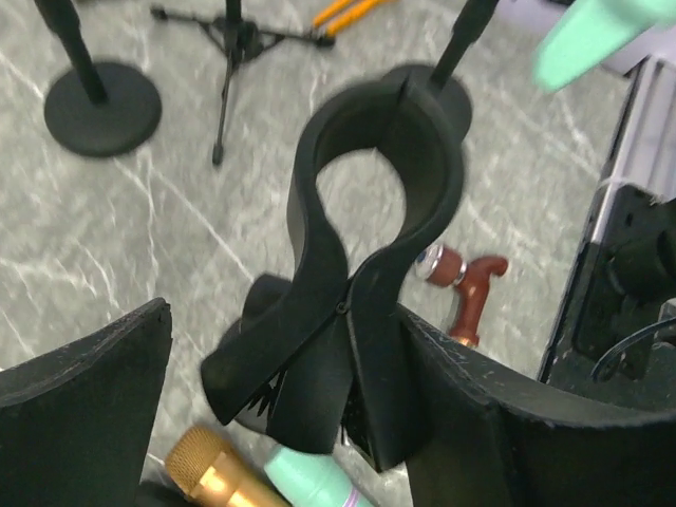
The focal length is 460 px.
> How far should you strafe to line up with the black round-based metal stand at (451, 95) (m)?
Right by 0.168 metres.
> Which way, and how far, should the hand shift sideways to be centered on the black stand fitting at (102, 99) (m)?
Left by 0.181 metres.
> left/right distance from the fingertips to the microphone at (209, 470)
Give it in m.
Left by 0.056 metres.
> Along the approach axis, how far is the black round-based metal stand at (451, 95) ahead of the jaws (m)?
Roughly 0.360 metres.
> How far must the end effector move forward until its tips are level with the black stand fitting at (102, 99) (m)?
Roughly 0.304 metres.
